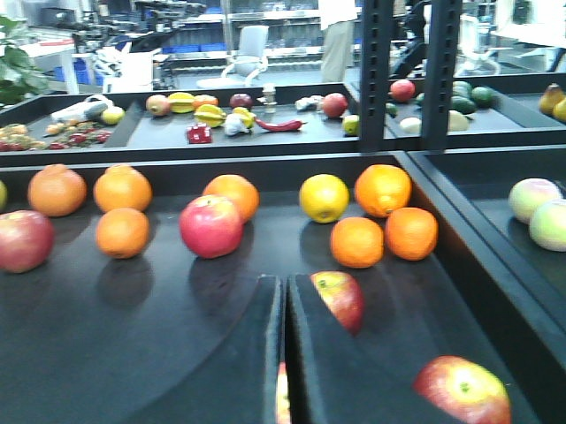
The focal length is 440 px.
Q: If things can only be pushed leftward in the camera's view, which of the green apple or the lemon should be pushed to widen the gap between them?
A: The green apple.
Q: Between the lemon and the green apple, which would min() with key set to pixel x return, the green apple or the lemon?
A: The green apple.
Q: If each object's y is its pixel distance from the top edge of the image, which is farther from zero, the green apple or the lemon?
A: The lemon.
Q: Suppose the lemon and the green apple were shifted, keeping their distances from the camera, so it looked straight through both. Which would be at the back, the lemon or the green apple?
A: The green apple.
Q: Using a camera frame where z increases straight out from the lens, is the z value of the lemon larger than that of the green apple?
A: No.
